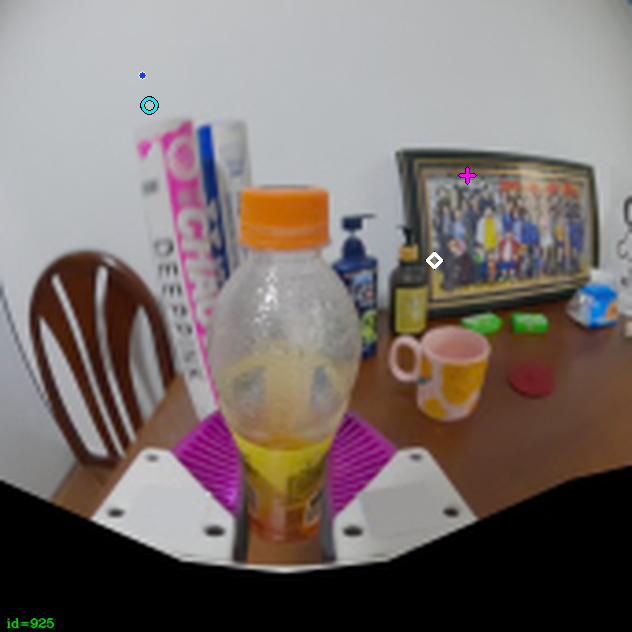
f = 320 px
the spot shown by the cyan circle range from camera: 55 cm
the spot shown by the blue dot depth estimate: 51 cm
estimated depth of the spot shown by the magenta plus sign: 60 cm
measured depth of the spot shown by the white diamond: 64 cm
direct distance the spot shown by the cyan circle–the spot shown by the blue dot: 9 cm
